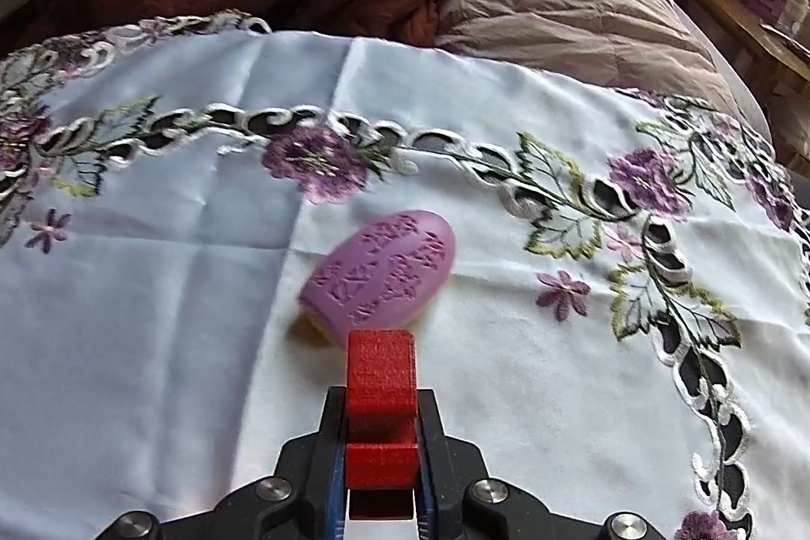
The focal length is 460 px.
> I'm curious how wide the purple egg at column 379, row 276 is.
1.6 inches or so.
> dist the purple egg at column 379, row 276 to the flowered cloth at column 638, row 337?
I get 5.2 inches.
